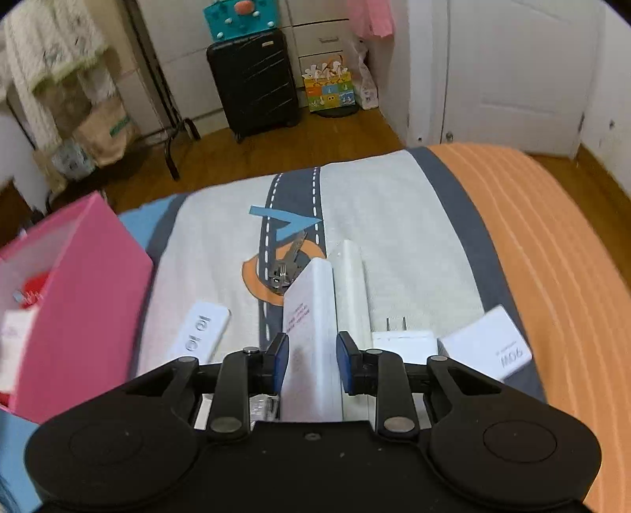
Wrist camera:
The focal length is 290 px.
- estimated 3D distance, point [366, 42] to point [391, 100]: 386 millimetres
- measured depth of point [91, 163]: 1169 millimetres
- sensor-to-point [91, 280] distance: 193 millimetres
